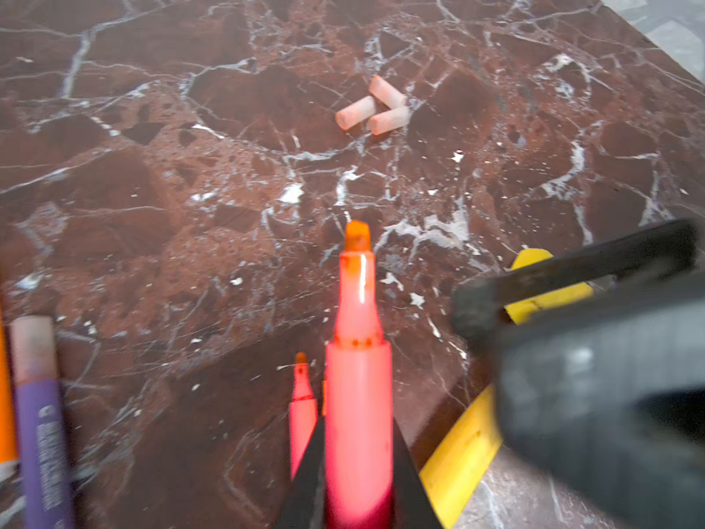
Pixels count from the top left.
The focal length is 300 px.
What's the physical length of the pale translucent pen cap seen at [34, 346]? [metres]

0.035 metres

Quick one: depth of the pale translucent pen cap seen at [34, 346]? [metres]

0.164 metres

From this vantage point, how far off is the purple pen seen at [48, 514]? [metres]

0.137 metres

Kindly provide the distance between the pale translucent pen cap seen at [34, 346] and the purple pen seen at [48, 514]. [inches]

3.1 inches

